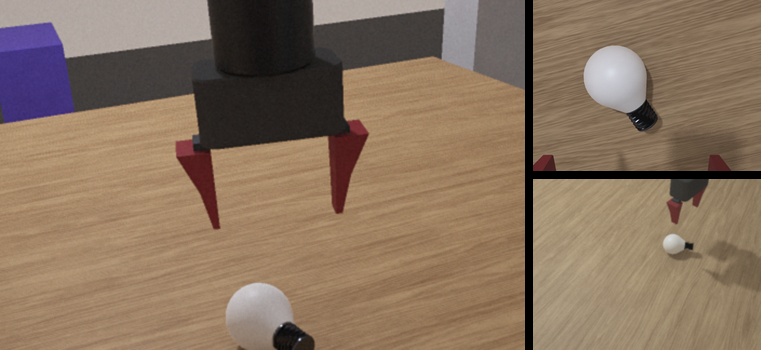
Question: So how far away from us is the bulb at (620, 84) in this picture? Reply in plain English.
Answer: It's roughly 21.5 cm from the lens.

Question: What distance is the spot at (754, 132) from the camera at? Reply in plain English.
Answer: Approximately 30.5 cm.

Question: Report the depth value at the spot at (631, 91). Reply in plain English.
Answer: I'd estimate 22.2 cm.

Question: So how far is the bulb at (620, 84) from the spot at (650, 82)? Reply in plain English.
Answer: roughly 6.8 cm

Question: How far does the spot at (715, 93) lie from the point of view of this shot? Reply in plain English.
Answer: About 28.4 cm.

